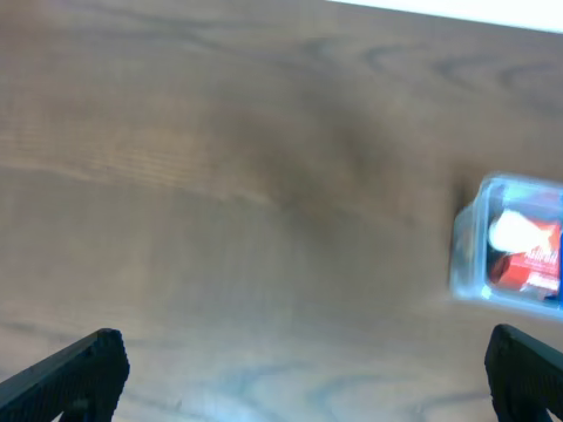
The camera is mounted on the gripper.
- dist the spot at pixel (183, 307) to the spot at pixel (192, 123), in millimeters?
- 248 mm.
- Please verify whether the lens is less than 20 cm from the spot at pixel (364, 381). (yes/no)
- No.
